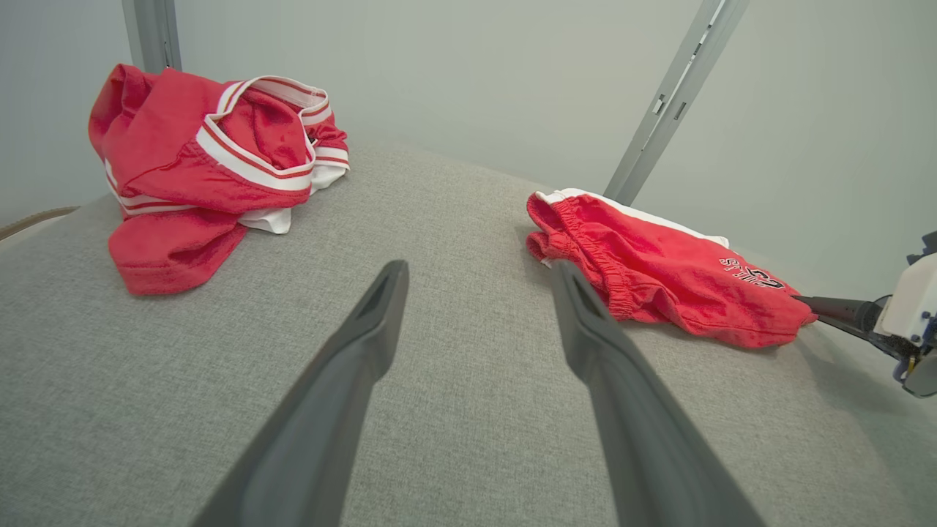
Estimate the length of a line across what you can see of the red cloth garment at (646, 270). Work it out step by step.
Actual span ~ 23.8 cm
Edge pixels: (534, 232), (803, 324)
Apparent span = sqrt((803 - 534)**2 + (324 - 232)**2) = 284 px
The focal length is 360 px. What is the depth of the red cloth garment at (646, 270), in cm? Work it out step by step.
Distance = focal length * actual span / apparent span = 360 * 23.8 / 284 = 30.2 cm
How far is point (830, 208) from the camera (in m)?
0.79
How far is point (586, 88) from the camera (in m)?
0.70
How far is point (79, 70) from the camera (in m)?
0.50
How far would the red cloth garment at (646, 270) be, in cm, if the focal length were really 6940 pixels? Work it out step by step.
Distance = focal length * actual span / apparent span = 6940 * 23.8 / 284 = 581.6 cm
